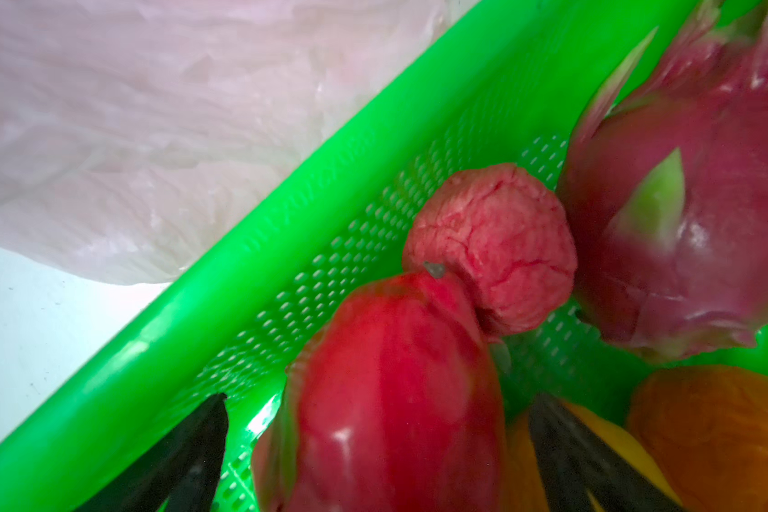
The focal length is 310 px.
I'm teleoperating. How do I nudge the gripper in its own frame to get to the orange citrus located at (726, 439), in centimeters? right by 13.9 cm; down by 3.6 cm; forward by 1.5 cm
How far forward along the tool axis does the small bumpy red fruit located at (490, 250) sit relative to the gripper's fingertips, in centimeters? 3.4 cm
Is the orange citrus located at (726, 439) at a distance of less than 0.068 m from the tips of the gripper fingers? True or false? false
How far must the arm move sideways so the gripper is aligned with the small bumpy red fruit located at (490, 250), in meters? right by 0.039 m
